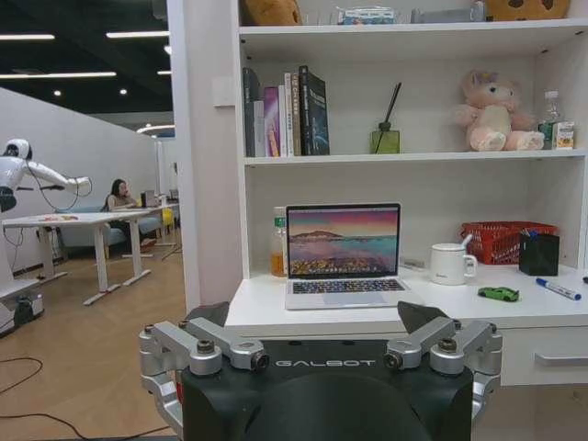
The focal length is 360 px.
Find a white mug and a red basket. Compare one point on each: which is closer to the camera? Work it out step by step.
White mug: at (450, 268), depth ≈ 91.0 cm
Red basket: at (494, 245), depth ≈ 109.5 cm
Comparison: 91.0 < 109.5
Closer to the camera: white mug
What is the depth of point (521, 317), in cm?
70.9
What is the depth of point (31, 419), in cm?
161.9
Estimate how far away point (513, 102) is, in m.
1.126
